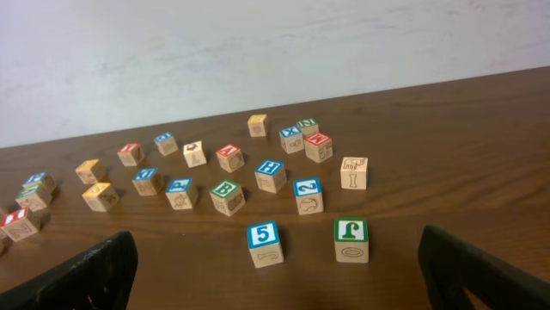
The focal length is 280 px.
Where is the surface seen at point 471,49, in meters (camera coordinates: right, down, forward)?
(0.379, -0.198, 0.527)

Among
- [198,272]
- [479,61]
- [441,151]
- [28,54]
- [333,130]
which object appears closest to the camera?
[198,272]

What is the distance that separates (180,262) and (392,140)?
1.106 feet

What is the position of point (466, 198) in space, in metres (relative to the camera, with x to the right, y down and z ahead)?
(0.213, 0.049, 0.305)

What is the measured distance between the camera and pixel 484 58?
1.752 feet

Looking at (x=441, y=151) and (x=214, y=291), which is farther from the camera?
(x=441, y=151)

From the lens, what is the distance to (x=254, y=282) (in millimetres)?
269

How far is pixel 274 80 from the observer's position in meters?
0.579

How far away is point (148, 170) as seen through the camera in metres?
0.420

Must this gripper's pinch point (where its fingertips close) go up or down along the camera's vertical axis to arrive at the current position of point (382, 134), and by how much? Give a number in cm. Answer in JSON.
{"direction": "up", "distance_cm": 6.5}

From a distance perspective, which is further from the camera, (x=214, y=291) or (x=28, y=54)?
(x=28, y=54)

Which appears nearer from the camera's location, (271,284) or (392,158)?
(271,284)

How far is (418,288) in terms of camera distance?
23.4 cm

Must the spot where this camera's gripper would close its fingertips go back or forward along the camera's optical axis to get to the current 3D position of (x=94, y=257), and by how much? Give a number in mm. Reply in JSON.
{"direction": "back", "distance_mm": 19}

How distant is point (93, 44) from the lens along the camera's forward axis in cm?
56.0

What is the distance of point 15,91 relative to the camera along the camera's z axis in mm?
628

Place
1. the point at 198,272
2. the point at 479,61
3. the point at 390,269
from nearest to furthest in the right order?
the point at 390,269 → the point at 198,272 → the point at 479,61

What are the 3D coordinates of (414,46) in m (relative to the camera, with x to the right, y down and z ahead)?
(0.272, -0.204, 0.530)

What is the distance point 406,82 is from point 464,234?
1.258 feet

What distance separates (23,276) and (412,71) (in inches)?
27.30

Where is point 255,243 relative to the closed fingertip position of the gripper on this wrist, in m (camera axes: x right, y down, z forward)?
(-0.016, 0.052, 0.174)

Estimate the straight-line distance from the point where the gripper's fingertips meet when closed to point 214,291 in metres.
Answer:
0.207

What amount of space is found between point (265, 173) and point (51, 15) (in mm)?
540

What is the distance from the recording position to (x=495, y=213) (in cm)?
28.2

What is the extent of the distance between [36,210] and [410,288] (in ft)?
1.756

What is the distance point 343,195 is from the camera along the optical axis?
13.58 inches

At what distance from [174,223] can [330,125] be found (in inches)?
11.97
